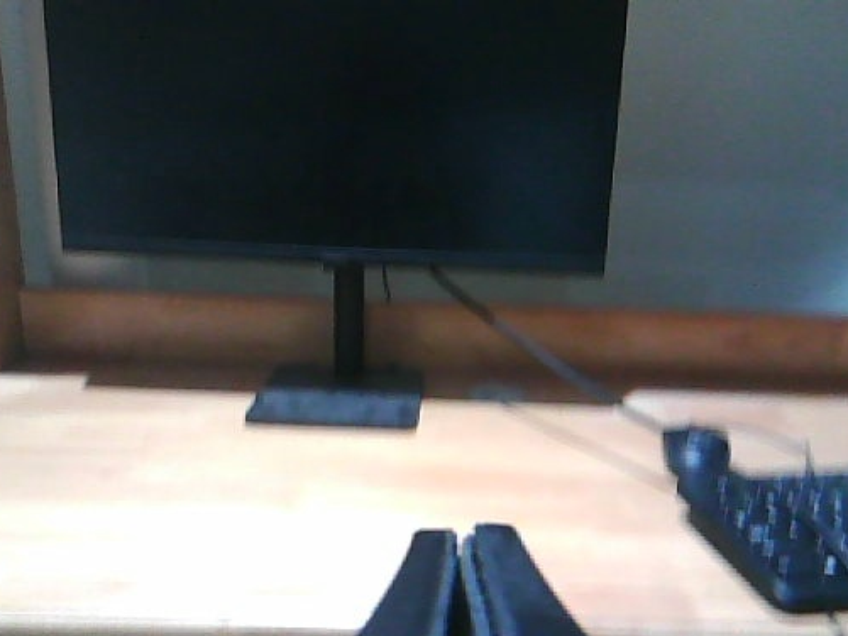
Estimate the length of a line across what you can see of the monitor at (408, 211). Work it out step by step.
Physical size ≈ 52.8 cm
Edges: (60, 211), (608, 211)
Size in pixels = 608 - 60 = 548 px
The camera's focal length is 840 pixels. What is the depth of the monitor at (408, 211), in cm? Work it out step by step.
Distance from the camera = focal length * physical size / size in pixels = 840 * 52.8 / 548 = 80.9 cm
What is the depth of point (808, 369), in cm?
105.9
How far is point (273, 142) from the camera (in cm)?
79.6
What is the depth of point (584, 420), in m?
0.890
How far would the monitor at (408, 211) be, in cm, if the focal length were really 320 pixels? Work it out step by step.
Distance from the camera = focal length * physical size / size in pixels = 320 * 52.8 / 548 = 30.8 cm
